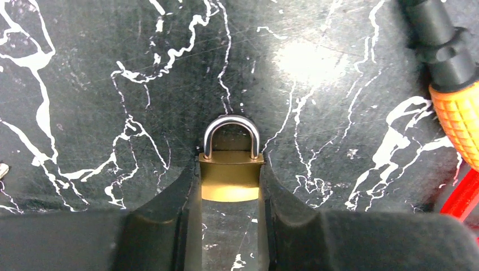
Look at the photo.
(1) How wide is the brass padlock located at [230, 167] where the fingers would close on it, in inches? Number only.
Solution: 1.5
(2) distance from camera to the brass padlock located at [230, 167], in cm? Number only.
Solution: 13.9
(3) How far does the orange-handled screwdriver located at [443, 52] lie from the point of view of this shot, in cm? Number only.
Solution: 9.6
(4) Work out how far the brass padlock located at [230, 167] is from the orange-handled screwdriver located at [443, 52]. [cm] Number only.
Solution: 10.8
